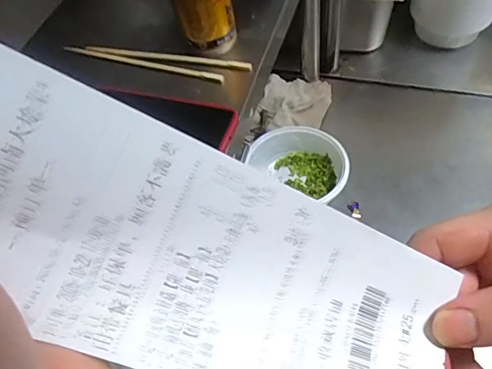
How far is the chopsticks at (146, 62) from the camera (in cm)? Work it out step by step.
Opposite edges: (64, 50), (252, 71)
Physical span ≈ 21.4 cm
Apparent span = √((252 − 64)² + (71 − 50)²) = 189 px
Focal length ≈ 440 px
Depth = focal length × physical span / apparent span = 440 × 21.4 / 189 = 49.8 cm
